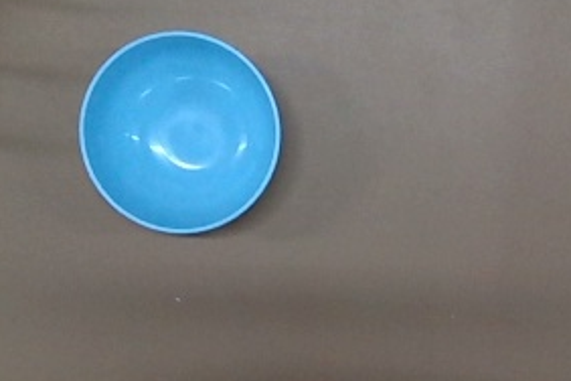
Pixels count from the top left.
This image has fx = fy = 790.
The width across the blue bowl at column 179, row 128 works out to 0.137 m.
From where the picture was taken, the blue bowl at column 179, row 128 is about 0.561 m away.
